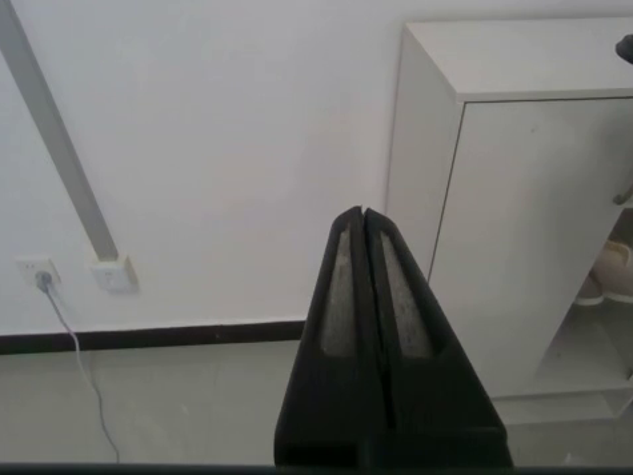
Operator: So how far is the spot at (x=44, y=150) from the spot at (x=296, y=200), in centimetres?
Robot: 49.7cm.
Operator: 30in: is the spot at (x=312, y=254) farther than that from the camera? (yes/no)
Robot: Yes.
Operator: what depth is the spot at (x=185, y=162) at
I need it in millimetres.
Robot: 884mm.
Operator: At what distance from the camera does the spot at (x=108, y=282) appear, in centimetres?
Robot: 104.7cm.
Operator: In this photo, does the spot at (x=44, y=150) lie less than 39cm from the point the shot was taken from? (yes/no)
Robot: No.
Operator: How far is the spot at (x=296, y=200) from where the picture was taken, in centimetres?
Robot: 95.4cm.
